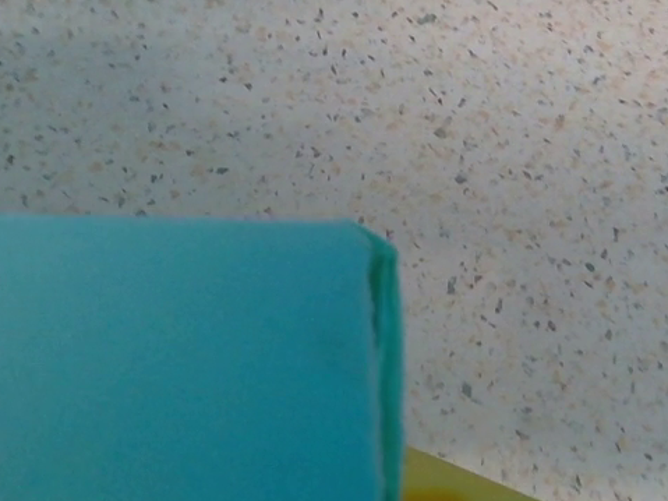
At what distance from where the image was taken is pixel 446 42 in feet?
0.637

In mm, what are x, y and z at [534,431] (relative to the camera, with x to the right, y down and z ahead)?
(60, 55, 164)

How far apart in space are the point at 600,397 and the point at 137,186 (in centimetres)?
15.7

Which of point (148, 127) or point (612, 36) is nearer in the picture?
point (148, 127)

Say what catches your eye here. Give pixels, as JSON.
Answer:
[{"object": "panel", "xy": [124, 405]}]

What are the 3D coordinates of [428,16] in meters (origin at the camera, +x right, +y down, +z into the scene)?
(0.034, -0.084, 0.196)

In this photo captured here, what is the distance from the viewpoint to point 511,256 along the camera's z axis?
177 millimetres

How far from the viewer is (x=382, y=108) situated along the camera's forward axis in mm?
185

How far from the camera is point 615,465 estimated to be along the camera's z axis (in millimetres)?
164

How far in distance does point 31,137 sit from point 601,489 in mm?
204

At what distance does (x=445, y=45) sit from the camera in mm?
194

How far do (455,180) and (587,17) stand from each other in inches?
3.42

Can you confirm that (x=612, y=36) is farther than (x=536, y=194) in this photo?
Yes

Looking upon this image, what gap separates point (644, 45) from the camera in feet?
0.671

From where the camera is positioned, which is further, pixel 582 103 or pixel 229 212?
pixel 582 103

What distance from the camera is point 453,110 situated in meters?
0.188

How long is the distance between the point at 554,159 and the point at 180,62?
5.12 inches

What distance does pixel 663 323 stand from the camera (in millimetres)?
178
